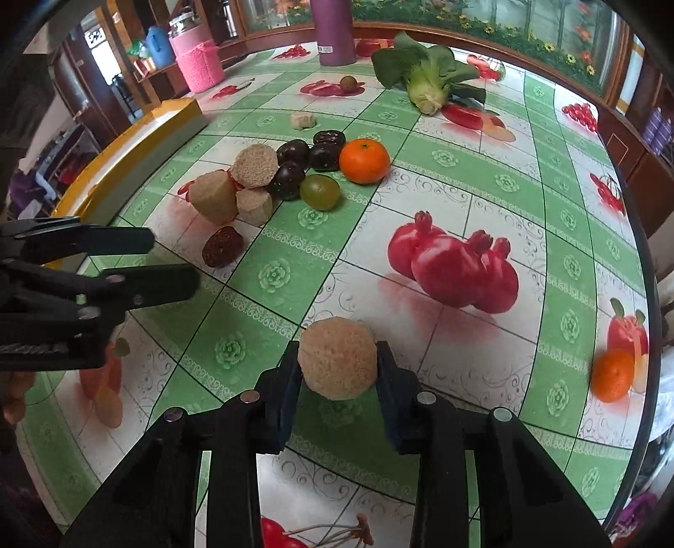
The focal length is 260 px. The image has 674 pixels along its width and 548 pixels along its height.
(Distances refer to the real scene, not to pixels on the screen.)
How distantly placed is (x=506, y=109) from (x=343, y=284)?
330 mm

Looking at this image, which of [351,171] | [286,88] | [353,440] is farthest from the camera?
[286,88]

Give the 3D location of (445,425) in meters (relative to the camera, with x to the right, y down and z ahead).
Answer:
(0.031, 0.041, 0.060)

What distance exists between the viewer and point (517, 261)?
0.458 feet

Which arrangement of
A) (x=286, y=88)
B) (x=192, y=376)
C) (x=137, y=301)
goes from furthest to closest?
1. (x=286, y=88)
2. (x=192, y=376)
3. (x=137, y=301)

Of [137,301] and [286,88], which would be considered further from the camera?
[286,88]

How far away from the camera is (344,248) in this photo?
15.7 cm

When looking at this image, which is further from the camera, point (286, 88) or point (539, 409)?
point (286, 88)

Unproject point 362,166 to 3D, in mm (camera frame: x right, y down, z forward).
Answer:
(18, -76, 159)

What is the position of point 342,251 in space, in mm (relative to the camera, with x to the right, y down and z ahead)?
(4, -18, 157)

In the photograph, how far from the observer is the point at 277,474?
0.337ft

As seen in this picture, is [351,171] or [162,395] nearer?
[162,395]

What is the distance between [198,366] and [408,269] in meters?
0.137

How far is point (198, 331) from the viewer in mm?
143

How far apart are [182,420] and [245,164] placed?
14.5cm

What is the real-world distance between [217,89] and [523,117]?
1.652 feet

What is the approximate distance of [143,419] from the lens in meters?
0.117

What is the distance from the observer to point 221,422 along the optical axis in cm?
6.1

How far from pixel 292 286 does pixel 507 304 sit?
0.425 ft

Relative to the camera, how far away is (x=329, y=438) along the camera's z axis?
0.111 metres

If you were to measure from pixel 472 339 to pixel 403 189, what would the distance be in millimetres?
112

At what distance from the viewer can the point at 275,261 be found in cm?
15.8

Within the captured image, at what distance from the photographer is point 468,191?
0.169m
